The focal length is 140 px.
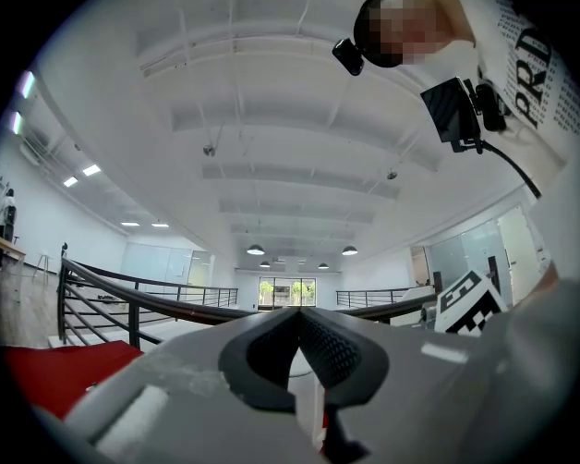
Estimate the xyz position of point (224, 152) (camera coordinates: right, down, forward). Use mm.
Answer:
(-1357, -1645, 2539)

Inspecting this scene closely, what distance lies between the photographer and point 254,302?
6.087 m

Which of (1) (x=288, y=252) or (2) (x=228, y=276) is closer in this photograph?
(2) (x=228, y=276)

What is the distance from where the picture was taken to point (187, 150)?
2.276 m

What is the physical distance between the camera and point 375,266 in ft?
15.237

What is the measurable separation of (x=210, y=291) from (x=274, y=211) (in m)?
3.581

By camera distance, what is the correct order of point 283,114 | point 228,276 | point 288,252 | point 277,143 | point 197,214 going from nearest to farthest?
point 283,114
point 277,143
point 197,214
point 228,276
point 288,252

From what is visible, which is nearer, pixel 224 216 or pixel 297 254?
pixel 224 216

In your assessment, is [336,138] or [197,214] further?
[197,214]

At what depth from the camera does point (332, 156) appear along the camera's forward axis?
2622 mm

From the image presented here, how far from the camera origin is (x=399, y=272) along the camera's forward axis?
347.9 cm

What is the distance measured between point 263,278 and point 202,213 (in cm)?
434.3

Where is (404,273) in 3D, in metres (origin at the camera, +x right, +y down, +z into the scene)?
(3.374, 1.201, 3.270)

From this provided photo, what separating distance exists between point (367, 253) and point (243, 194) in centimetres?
491.4

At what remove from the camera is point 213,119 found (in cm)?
178.5

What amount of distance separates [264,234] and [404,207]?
4.941m

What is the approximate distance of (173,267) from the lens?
4241 mm

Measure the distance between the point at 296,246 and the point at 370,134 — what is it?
546.4 cm

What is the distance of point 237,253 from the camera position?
6.621 metres

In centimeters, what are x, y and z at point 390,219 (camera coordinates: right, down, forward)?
(318.5, -41.4, 383.3)

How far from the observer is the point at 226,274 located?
5.668 metres

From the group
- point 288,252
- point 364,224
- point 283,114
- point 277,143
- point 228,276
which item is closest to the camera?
point 283,114

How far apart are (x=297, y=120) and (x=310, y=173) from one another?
1324mm
